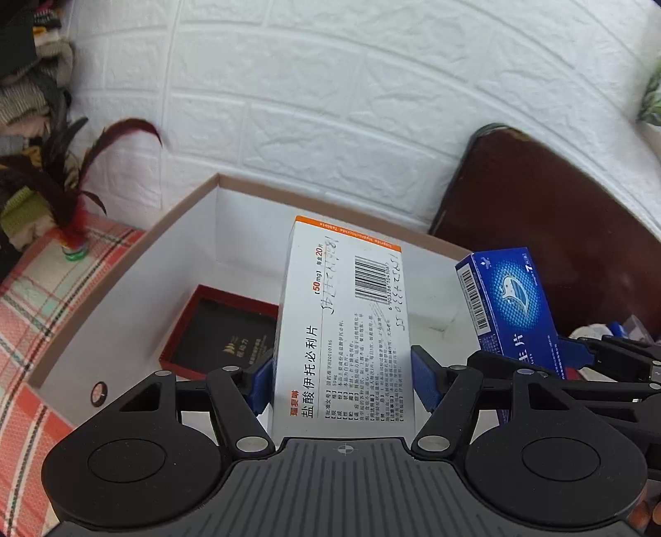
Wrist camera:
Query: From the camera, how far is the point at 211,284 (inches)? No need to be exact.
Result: 13 inches
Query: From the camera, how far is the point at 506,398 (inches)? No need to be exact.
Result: 3 inches
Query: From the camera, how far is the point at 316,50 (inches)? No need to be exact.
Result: 9 inches
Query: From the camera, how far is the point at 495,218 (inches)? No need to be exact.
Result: 11 inches
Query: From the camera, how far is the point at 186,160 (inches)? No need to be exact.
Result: 12 inches
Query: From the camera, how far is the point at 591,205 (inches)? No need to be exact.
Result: 10 inches
